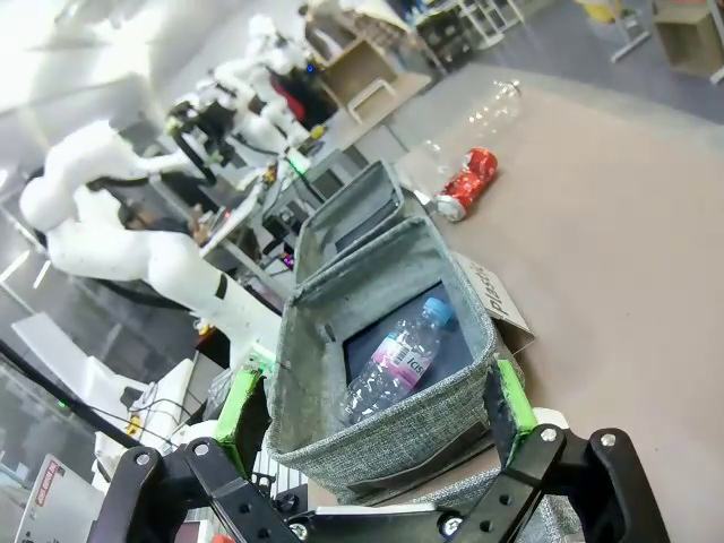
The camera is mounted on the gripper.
pixel column 92, row 102 camera depth (cm): 296.6
the red can seen at column 470, row 182 camera depth (cm): 59.5
pixel column 660, row 292 camera depth (cm): 29.9
pixel column 463, row 141 camera depth (cm): 78.3
pixel column 91, row 42 camera depth (cm): 228.1
